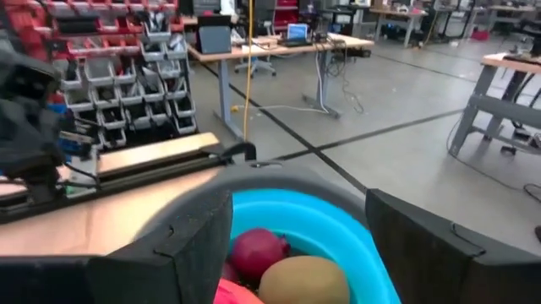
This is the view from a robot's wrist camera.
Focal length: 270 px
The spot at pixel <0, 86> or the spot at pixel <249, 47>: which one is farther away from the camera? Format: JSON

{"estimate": "spot at pixel <249, 47>"}

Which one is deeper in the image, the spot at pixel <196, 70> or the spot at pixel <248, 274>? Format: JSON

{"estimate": "spot at pixel <196, 70>"}

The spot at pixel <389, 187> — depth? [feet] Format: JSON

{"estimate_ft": 6.6}

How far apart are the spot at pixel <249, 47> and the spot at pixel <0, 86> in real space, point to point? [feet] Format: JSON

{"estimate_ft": 6.5}

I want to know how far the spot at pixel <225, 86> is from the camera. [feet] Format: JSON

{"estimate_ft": 8.7}

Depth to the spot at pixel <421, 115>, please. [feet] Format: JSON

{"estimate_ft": 10.4}

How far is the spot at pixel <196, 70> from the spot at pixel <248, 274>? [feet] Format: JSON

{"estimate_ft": 15.1}

